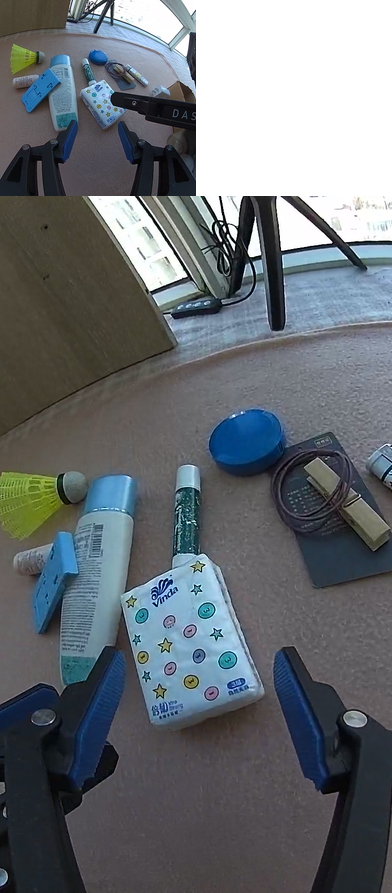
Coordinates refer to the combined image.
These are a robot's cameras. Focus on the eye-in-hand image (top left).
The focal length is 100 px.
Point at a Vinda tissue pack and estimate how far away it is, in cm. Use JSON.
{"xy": [97, 99], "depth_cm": 16.3}
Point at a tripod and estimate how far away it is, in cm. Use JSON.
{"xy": [105, 13], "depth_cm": 28.7}
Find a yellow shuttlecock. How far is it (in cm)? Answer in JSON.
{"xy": [21, 57], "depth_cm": 14.0}
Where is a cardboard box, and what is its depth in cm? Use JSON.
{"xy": [183, 89], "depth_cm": 28.2}
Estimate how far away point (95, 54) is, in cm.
23.8
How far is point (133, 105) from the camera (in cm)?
10.3
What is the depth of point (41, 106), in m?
0.153
